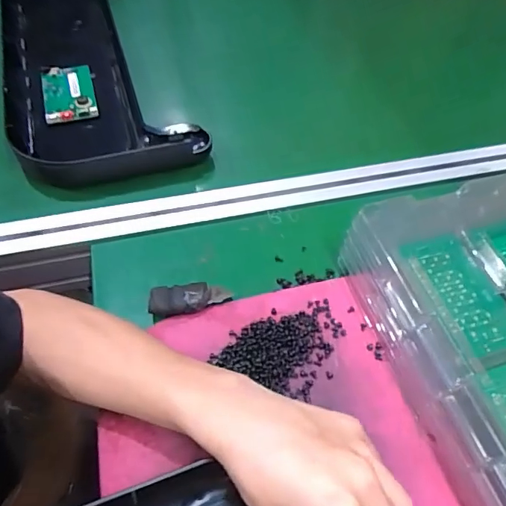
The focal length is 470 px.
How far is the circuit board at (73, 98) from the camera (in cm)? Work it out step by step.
Endpoints: (65, 67), (72, 122)
True size ≈ 7.0 cm
Apparent size = √((72 − 65)² + (122 − 67)²) = 55 px
Distance from the camera = focal length × true size ÷ apparent size = 470 × 7.0 ÷ 55 = 59.8 cm
